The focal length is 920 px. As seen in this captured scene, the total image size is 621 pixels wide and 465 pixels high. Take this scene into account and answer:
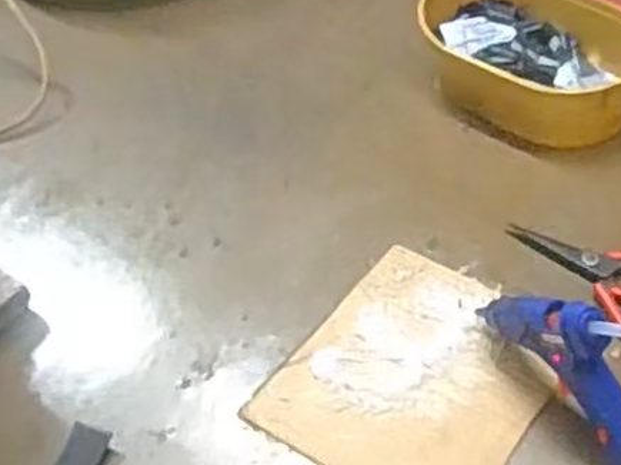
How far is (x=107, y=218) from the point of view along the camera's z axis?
704 millimetres

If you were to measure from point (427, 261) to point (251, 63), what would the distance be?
0.866 feet

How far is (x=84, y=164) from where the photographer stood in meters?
0.747

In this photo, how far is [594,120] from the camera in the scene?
2.251ft

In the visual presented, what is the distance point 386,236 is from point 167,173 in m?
0.177

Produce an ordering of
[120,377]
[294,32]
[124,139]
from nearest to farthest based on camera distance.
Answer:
[120,377], [124,139], [294,32]

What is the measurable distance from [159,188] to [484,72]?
260mm

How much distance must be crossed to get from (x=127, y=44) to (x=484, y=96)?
31.0cm

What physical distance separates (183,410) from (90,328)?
3.60 inches

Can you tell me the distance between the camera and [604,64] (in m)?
0.771

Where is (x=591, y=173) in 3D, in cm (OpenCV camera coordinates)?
(21.3, -4.7, 68.5)

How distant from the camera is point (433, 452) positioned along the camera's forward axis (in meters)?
0.537

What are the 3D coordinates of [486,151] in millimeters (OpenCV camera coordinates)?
(135, -63, 710)

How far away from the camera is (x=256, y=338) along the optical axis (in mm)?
615

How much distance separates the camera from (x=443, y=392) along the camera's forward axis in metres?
0.564

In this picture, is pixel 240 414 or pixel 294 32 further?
pixel 294 32

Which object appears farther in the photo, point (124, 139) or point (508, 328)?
point (124, 139)

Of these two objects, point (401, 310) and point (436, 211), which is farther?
point (436, 211)

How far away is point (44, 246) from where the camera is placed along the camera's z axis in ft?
2.250

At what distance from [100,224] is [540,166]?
32.3 cm

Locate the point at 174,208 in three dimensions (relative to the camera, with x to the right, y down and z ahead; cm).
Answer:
(-9.5, -1.5, 70.8)

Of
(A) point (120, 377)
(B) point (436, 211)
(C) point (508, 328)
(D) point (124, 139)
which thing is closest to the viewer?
(C) point (508, 328)

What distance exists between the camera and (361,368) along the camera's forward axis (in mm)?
587
